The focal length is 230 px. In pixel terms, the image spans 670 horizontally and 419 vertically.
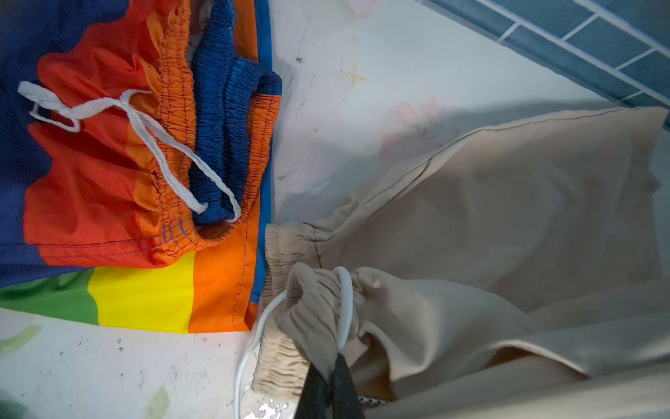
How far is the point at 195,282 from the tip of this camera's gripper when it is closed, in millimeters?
148

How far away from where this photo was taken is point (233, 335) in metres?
0.21

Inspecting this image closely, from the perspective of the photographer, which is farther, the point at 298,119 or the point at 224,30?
the point at 298,119

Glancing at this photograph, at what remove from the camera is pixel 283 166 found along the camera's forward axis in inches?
9.29

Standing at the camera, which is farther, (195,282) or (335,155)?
(335,155)

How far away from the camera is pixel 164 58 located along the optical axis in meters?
0.17

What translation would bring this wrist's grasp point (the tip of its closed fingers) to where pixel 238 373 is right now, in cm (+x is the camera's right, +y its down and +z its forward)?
(-7.9, 7.4, 11.9)

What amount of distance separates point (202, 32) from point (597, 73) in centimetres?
50.0

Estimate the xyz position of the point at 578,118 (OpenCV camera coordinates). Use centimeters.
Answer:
(31.6, -12.7, 29.6)

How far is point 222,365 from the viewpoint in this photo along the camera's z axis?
21.2 centimetres

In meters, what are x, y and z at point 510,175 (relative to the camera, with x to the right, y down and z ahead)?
(0.232, -0.060, 0.296)

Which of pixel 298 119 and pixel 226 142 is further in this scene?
pixel 298 119

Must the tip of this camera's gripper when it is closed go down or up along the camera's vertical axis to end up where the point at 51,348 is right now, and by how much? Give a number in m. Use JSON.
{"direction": "down", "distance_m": 0.041}

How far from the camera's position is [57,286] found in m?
0.17

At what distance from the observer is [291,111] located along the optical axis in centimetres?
24.2

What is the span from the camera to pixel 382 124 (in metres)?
0.26

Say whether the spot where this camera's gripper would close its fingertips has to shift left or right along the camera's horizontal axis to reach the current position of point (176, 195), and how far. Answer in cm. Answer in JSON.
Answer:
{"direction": "left", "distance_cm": 10.5}

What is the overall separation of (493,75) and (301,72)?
0.25 meters

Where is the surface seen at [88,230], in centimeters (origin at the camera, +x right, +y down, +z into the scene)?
(-15.0, 0.2, 14.8)

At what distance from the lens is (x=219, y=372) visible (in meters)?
0.21

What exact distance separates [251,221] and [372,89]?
191mm

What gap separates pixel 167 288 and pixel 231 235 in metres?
0.06

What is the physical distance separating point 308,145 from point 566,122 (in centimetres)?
32.7

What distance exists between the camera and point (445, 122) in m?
0.28

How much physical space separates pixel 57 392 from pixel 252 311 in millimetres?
161
